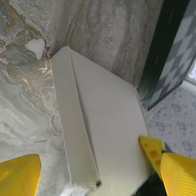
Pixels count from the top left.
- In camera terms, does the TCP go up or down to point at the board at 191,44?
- up
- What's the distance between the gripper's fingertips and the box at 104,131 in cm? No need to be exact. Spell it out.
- eight centimetres
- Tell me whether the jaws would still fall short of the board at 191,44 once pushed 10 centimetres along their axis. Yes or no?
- yes
